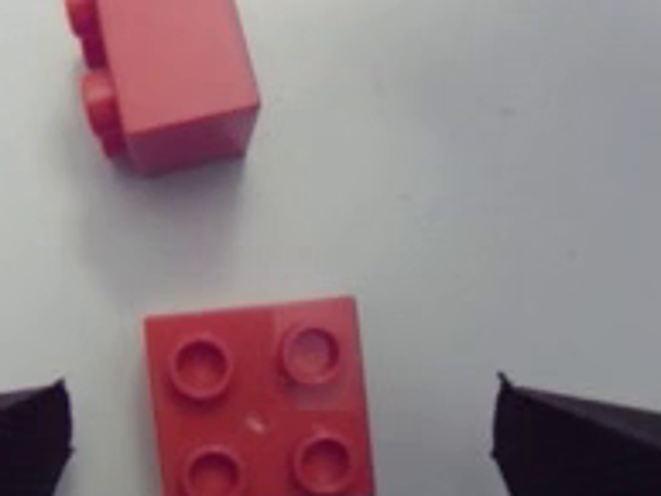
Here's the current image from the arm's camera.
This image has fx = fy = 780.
the point at (429, 453) distance from the flat red brick at (255, 405) - 3.9 cm
depth separation the point at (587, 487) to the point at (429, 453) - 5.1 cm
the flat red brick at (255, 405) distance from viewpoint - 11.2 cm
the point at (176, 357) depth from viewpoint - 10.9 cm
the point at (196, 282) depth - 13.0 cm
the point at (316, 494) depth from viewpoint - 11.0 cm
